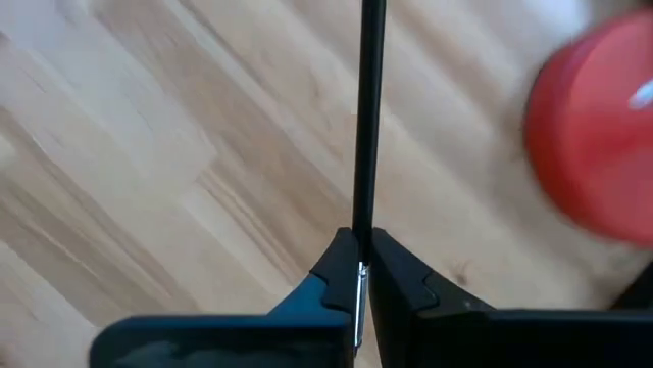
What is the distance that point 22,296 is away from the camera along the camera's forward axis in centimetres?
19.5

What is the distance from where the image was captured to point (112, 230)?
0.654 feet

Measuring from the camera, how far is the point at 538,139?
210mm

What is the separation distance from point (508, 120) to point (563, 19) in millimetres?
80

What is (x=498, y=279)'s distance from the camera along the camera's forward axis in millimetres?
218

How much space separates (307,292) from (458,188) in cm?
17.7

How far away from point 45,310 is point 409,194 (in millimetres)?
233

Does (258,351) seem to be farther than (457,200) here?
No

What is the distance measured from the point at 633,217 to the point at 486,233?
0.272 feet

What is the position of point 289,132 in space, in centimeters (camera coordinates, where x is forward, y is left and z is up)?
(20.8, 2.8, 3.2)

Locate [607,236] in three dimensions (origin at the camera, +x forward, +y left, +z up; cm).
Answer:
(21.3, -17.9, -3.4)

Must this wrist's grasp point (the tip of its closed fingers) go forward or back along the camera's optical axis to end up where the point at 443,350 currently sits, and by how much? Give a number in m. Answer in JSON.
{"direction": "back", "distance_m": 0.063}

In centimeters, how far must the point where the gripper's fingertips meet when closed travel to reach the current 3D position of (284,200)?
10.7

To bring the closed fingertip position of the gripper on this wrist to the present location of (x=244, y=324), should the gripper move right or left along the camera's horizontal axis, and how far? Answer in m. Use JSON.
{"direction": "left", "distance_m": 0.020}

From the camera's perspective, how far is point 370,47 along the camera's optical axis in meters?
0.094

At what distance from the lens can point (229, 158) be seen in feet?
0.674

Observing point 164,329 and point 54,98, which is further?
point 54,98

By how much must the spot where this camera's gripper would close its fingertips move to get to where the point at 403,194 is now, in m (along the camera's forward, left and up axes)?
(0.105, -0.035, 0.011)

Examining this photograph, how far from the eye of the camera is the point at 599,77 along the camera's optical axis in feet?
0.644

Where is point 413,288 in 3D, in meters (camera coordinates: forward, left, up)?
(0.065, -0.016, -0.021)

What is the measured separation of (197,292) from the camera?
0.666 feet

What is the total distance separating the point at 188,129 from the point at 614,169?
26.0cm

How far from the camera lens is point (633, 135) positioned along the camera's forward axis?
19.7cm

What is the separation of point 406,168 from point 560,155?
92 millimetres

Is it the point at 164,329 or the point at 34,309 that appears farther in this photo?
the point at 34,309
